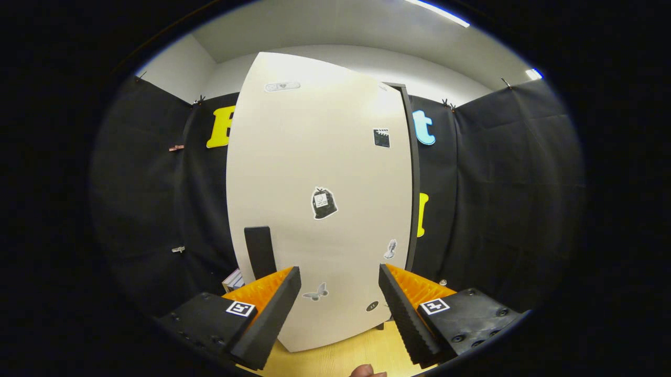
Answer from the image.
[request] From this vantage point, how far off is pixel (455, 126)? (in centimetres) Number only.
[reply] 94
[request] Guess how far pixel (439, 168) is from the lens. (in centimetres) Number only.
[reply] 95
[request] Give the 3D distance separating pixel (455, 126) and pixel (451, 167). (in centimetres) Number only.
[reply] 37
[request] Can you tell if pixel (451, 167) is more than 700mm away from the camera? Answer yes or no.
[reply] Yes
